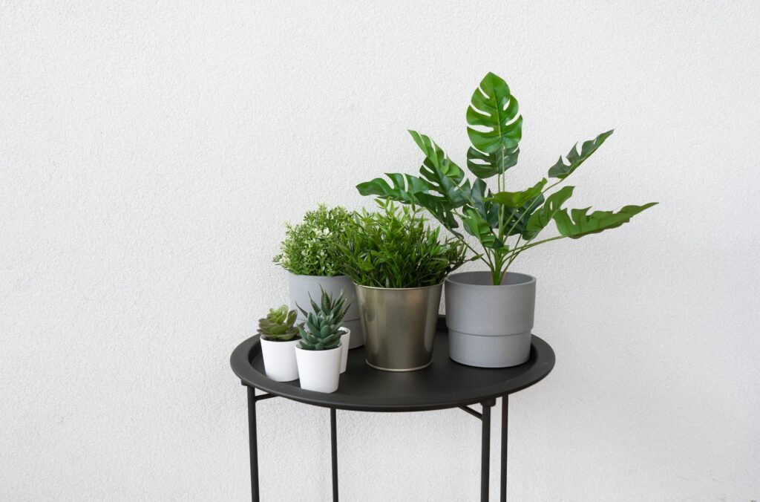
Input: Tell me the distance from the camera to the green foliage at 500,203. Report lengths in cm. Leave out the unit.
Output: 113.2
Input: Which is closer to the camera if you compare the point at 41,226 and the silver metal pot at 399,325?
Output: silver metal pot at 399,325
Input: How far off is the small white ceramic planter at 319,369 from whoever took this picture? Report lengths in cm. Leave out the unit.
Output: 109.1
